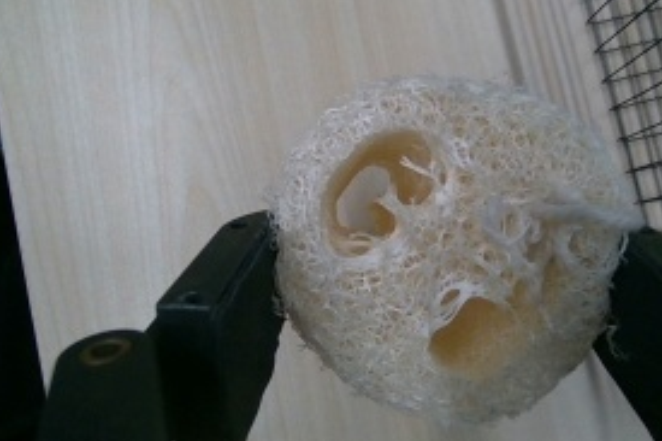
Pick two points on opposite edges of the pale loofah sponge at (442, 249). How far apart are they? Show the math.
True size ≈ 5.1 cm
Edges: (387, 401), (501, 88)
Size in the image = √((501 - 387)² + (401 - 88)²) = 333 px
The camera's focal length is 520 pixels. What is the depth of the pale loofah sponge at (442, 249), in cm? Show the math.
Depth = focal length · true size / size in the image = 520 · 5.1 / 333 = 8.0 cm
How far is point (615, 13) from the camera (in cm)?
22.5
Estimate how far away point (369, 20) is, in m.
0.218
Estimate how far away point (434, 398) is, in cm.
8.0
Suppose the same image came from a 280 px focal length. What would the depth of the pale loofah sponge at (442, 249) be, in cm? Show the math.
Depth = focal length · true size / size in the image = 280 · 5.1 / 333 = 4.3 cm
